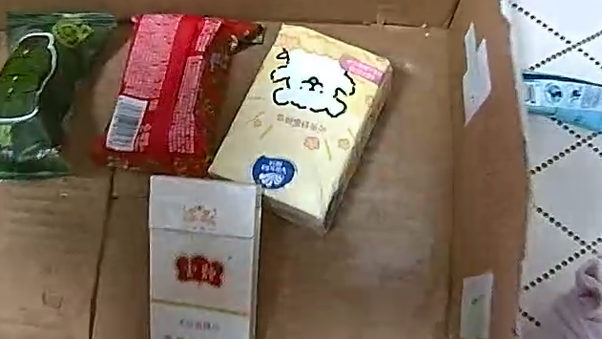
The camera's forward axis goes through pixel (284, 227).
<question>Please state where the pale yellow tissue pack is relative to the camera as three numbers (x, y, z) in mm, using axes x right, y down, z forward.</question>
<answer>(9, -55, 287)</answer>
